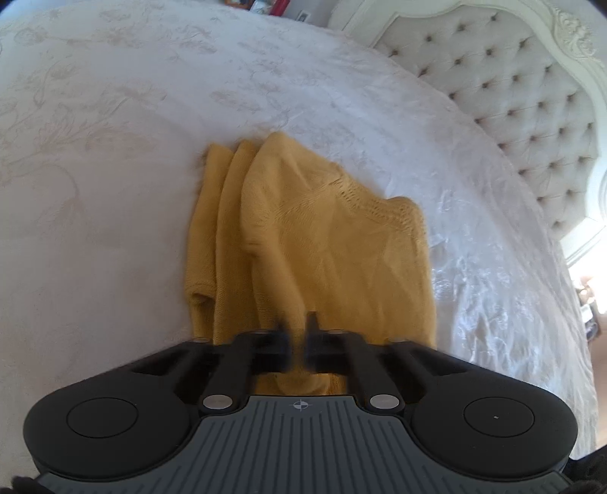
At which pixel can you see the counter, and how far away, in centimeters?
I'd need a view that shows the counter, and this one doesn't.
From where this photo was taken, how far away is the white bedspread near (113, 189), in centimeters? Tell me briefly.
Estimated at 15.2 cm.
Check which of the mustard-yellow knit garment near (326, 247) and pixel (508, 193) is farther from the camera. Tell me briefly.
Pixel (508, 193), it's more distant.
How far into the scene is pixel (125, 138), counting from the camera, in centimeters? Tell me briefly.
The camera is 17.3 cm from pixel (125, 138).
how far is it pixel (198, 39) to pixel (419, 83)
Report lengths in centimeters. Tell me briefly.
Roughly 80.6 cm.
